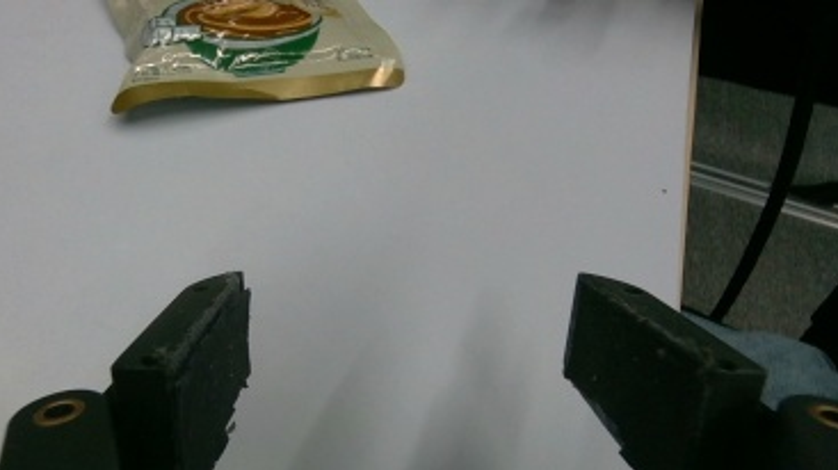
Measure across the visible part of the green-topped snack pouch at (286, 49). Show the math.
True span ≈ 12.3 cm
Opposite edges: (128, 56), (393, 45)
Span in the image = √((393 − 128)² + (56 − 45)²) = 265 px
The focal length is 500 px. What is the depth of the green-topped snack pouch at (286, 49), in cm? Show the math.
Distance from the camera = focal length × true span / span in the image = 500 × 12.3 / 265 = 23.2 cm
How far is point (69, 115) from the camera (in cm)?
21.0
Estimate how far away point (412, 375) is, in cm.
14.6
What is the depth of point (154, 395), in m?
0.07
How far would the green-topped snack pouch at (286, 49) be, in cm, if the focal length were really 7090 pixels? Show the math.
Distance from the camera = focal length × true span / span in the image = 7090 × 12.3 / 265 = 329.1 cm
